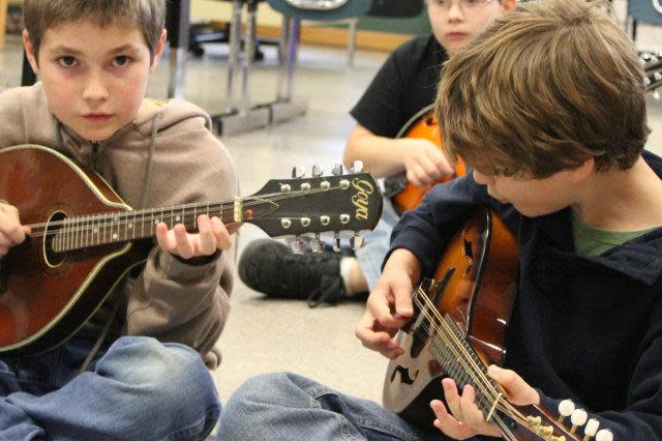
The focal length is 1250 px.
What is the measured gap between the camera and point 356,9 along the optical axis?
5.28 metres

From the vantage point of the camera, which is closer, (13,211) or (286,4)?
(13,211)

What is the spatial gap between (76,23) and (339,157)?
302 cm

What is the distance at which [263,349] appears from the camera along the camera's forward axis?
259 centimetres

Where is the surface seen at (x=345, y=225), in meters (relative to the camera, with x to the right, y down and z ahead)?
(0.02, 0.01, 1.63)

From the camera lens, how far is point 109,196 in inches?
73.3

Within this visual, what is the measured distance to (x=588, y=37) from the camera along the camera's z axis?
4.68 feet

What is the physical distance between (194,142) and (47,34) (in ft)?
0.90

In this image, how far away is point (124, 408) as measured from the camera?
5.73 ft

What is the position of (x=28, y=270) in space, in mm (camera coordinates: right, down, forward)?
(-457, 76, 1897)

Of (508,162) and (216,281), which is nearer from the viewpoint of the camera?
(508,162)

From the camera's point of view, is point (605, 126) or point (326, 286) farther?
point (326, 286)

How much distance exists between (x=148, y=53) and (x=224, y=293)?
1.29 ft

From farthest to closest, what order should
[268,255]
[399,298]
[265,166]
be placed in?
[265,166], [268,255], [399,298]

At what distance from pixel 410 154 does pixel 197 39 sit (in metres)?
5.58

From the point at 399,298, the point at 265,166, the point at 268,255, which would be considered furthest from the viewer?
the point at 265,166

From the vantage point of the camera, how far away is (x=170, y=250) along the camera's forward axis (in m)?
1.71

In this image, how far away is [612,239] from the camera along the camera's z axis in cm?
153

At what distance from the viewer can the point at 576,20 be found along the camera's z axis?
57.3 inches

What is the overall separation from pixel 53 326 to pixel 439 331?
23.6 inches

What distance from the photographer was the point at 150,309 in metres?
1.85

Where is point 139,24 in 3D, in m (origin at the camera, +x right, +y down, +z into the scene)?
(-0.29, -0.29, 1.87)

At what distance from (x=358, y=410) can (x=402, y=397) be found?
0.06 meters
